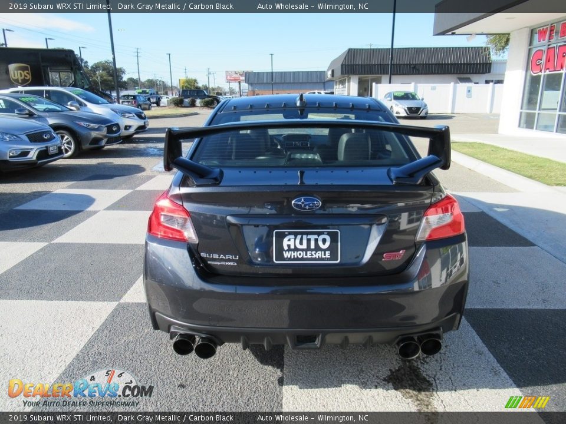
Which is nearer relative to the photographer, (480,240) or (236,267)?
(236,267)

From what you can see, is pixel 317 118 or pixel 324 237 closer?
pixel 324 237

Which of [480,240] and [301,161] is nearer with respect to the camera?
[301,161]

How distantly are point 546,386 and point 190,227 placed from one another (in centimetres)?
220

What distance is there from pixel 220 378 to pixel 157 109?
39.7 meters

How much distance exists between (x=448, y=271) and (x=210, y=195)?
50.1 inches

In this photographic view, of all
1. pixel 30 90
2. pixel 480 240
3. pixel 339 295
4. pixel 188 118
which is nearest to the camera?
pixel 339 295

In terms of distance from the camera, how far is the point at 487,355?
2.69 metres

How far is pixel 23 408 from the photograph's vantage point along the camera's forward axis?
2.29 meters

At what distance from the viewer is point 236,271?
2139mm

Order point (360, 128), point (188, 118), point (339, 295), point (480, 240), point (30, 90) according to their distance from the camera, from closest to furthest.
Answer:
1. point (339, 295)
2. point (360, 128)
3. point (480, 240)
4. point (30, 90)
5. point (188, 118)

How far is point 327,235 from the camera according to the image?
209cm

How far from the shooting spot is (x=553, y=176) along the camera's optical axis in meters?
7.60

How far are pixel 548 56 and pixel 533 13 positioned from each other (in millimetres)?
2002

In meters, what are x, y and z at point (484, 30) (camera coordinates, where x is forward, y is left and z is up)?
(16.34, -7.79, 7.04)

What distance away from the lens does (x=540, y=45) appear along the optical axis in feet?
48.3

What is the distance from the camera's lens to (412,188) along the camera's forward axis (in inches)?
83.8

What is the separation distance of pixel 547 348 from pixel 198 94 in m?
47.3

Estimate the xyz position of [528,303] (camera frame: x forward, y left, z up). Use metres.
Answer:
(3.36, -1.95, -0.73)

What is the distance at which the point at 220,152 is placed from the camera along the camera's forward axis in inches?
107

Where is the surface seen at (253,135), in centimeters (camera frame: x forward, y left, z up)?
(287, 20, 52)

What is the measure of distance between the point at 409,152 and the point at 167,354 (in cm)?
203

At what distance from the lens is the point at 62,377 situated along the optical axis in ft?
8.29
